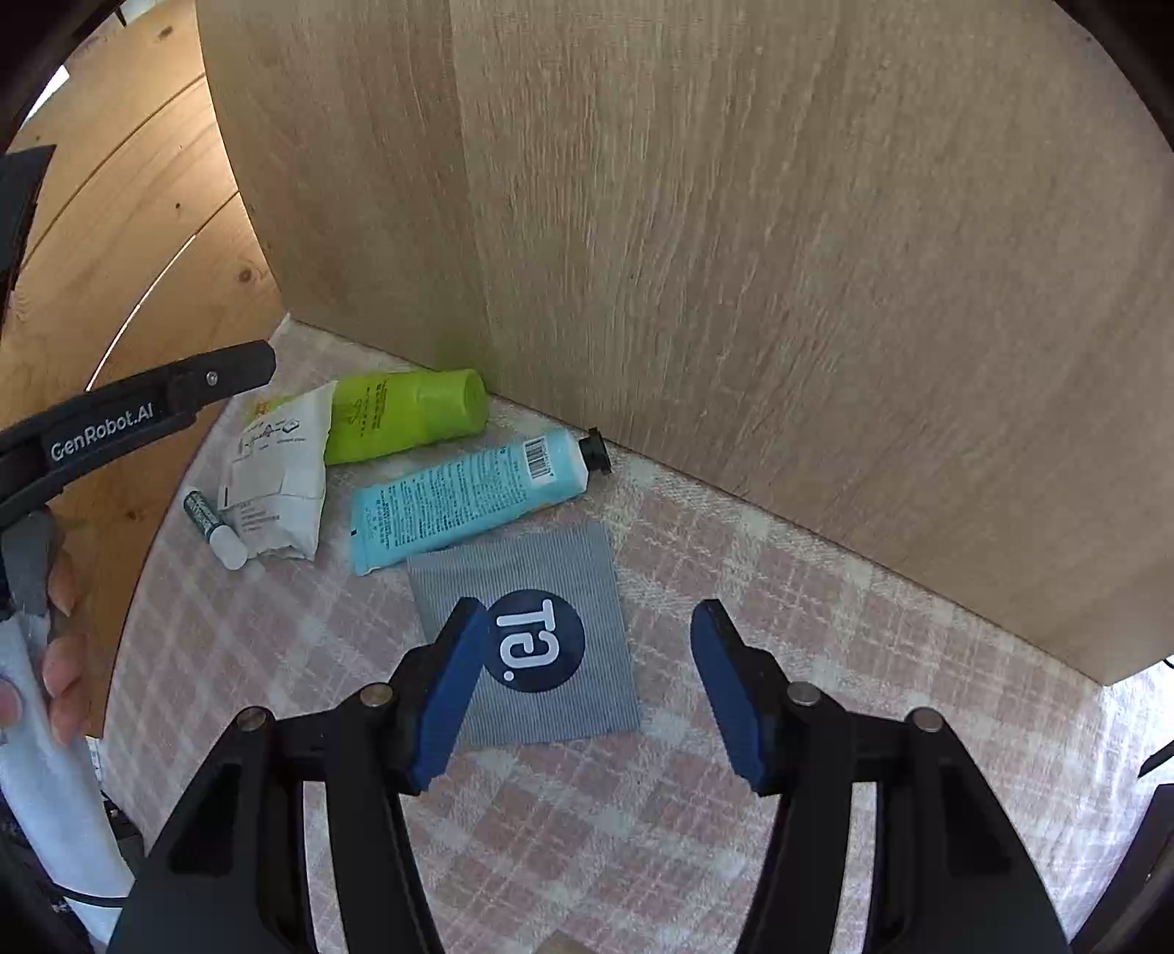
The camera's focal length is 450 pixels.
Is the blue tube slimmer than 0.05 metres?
yes

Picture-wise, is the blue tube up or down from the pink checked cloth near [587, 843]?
up

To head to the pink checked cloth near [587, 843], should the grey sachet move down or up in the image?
down

